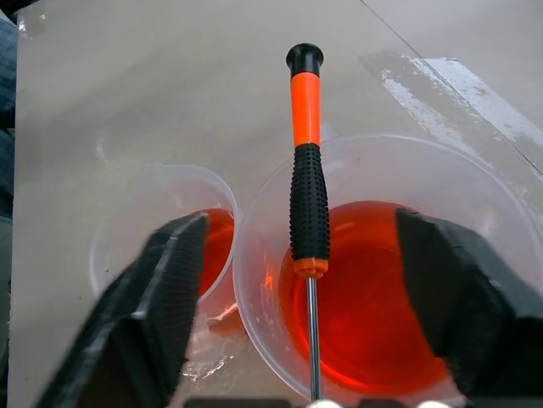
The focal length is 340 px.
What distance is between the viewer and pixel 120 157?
0.311 m

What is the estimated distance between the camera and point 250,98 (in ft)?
0.963

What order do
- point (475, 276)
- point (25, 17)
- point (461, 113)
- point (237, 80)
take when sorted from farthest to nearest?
point (25, 17) > point (237, 80) > point (461, 113) > point (475, 276)

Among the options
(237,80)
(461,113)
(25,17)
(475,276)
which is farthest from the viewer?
(25,17)

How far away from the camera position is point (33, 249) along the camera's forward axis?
0.287 meters

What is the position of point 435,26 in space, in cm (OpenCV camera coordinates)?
(13.6, -14.2, 26.7)

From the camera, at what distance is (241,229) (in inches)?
5.67

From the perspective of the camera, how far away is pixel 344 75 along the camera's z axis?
274 mm

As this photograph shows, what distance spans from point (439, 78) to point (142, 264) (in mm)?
256

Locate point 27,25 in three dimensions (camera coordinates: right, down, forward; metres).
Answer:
(-0.358, -0.265, 0.496)

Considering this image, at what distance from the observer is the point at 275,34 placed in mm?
324

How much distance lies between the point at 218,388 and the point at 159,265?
0.146 meters

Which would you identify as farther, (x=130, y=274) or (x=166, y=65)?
(x=166, y=65)

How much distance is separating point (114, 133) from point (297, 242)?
0.283 m

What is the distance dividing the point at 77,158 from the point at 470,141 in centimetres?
34.0

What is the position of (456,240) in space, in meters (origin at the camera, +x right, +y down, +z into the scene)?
(0.041, 0.008, 0.073)

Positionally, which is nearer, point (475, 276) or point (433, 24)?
point (475, 276)

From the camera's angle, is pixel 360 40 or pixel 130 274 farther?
pixel 360 40

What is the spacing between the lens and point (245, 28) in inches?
13.52

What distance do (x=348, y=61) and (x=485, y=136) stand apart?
0.404ft

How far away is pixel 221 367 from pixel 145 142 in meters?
0.212

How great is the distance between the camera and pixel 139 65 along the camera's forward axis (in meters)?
0.371

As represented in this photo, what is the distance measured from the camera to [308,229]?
0.369 ft
